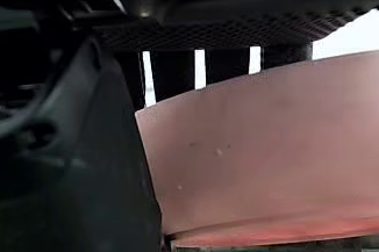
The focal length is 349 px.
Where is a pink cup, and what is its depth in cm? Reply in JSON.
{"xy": [345, 141], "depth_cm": 9.1}
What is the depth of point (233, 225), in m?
0.101
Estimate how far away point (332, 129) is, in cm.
9.1
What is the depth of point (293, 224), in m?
0.098
